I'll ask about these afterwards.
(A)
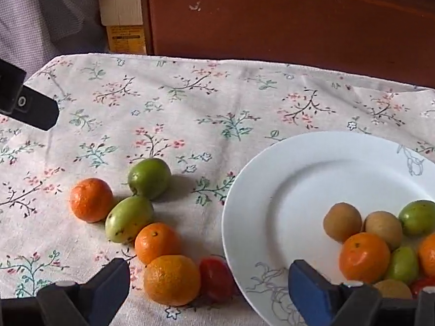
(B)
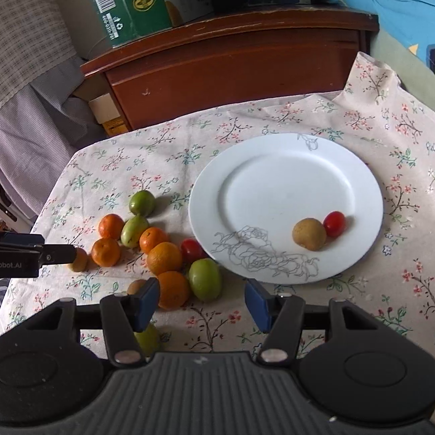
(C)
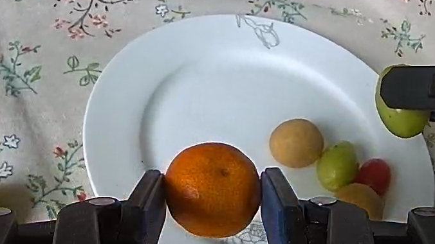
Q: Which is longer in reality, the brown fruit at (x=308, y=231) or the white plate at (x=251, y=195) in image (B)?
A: white plate
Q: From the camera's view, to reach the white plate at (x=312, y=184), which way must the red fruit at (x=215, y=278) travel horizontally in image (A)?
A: right
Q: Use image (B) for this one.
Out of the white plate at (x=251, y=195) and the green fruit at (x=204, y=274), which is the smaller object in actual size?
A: green fruit
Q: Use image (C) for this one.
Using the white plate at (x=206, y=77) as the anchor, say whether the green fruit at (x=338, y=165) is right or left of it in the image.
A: right
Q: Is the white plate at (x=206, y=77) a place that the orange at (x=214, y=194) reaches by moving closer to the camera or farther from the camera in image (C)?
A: farther
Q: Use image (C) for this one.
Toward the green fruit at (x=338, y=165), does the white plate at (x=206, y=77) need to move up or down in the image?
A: down
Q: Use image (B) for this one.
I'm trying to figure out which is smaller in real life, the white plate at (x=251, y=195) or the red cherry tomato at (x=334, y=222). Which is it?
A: red cherry tomato
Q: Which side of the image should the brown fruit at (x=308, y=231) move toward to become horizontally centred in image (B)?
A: left
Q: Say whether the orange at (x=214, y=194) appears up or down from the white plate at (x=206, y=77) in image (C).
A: down
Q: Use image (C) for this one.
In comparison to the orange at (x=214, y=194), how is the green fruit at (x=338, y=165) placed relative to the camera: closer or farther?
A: farther
